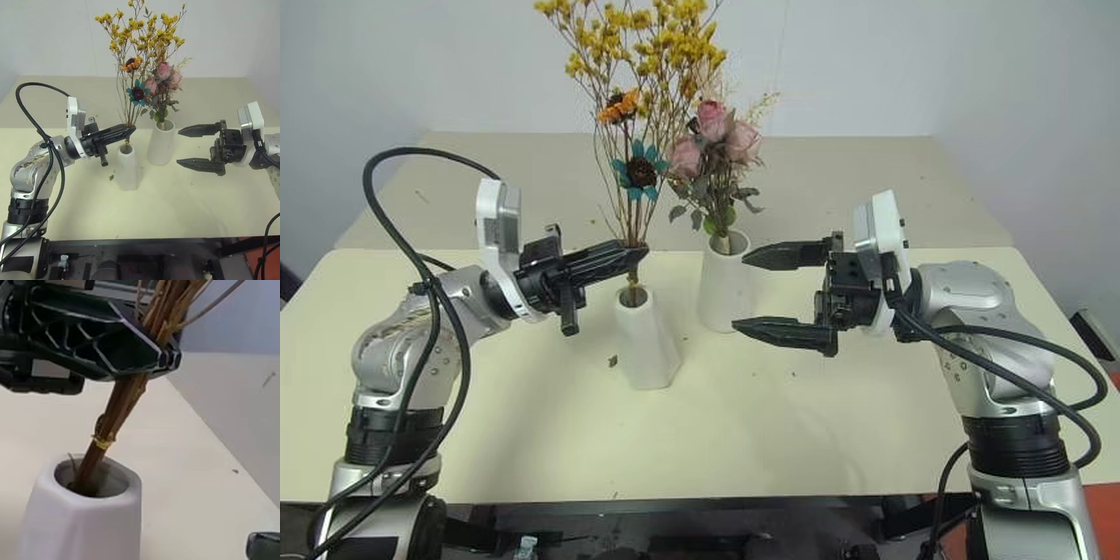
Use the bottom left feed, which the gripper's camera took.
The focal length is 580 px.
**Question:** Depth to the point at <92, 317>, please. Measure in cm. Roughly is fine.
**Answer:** Roughly 21 centimetres

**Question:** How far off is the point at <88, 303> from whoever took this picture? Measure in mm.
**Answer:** Roughly 221 millimetres

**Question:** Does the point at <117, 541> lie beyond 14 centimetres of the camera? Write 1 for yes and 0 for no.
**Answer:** 1

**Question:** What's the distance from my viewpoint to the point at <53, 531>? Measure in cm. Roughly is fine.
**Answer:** Roughly 22 centimetres

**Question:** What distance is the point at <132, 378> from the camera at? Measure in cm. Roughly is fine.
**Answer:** Roughly 20 centimetres

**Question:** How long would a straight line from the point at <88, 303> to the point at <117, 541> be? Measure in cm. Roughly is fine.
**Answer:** Roughly 9 centimetres

